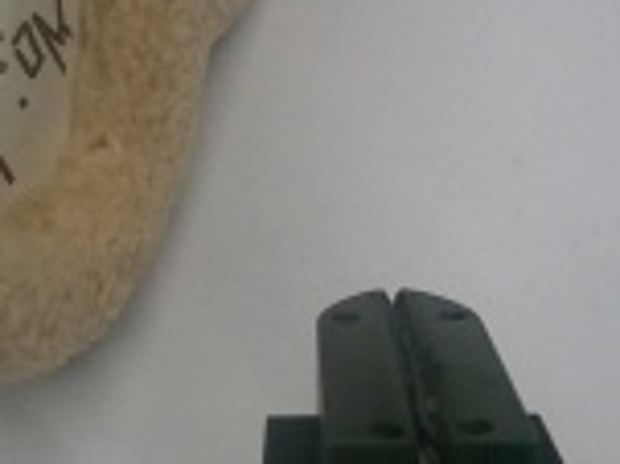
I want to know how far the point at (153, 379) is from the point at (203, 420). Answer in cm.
1.3cm
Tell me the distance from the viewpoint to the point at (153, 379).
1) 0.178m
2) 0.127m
1
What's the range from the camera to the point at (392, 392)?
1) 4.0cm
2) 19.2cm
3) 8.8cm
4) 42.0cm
3
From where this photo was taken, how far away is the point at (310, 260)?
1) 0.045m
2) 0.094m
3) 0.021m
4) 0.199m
4
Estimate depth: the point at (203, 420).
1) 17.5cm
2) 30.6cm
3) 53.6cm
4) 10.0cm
1
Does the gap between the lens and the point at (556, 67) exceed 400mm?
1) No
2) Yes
1
